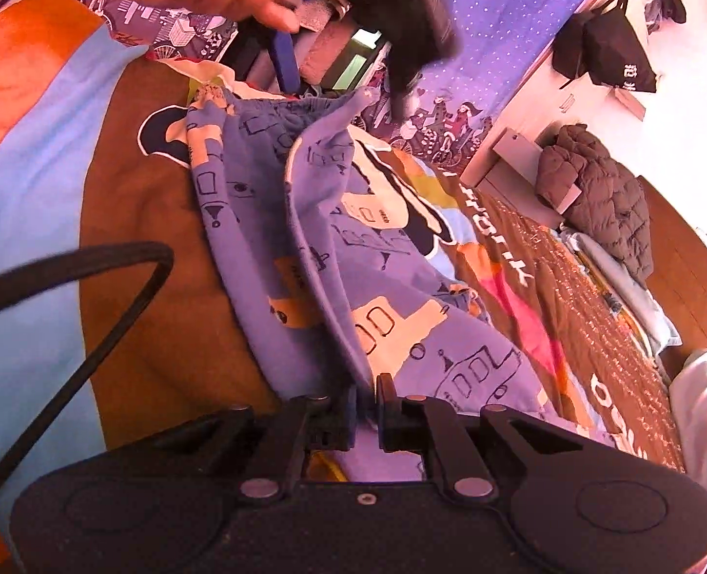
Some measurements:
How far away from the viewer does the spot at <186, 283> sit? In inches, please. It's about 5.3 inches away.
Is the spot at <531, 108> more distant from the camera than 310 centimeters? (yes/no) no
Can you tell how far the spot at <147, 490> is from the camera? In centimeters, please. Roughly 4.7 centimeters.
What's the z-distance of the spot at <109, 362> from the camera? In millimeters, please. Somewhere near 97 millimeters.
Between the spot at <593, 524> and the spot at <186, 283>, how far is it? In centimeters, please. Just about 14.7 centimeters.
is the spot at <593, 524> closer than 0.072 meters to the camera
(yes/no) yes
